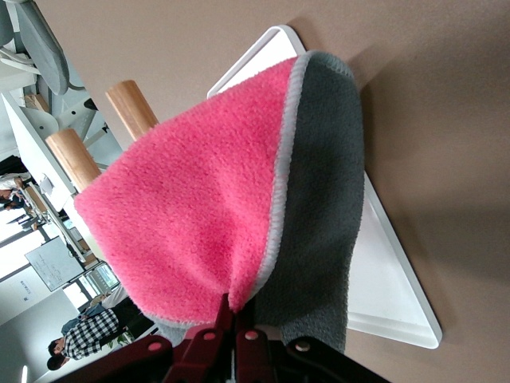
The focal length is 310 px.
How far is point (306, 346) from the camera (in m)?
0.108
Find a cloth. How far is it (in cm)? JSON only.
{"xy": [191, 215], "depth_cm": 14.1}
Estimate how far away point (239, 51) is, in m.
0.219
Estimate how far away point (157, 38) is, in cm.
28.1
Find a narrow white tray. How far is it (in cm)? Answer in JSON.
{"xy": [390, 296], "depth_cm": 23.0}
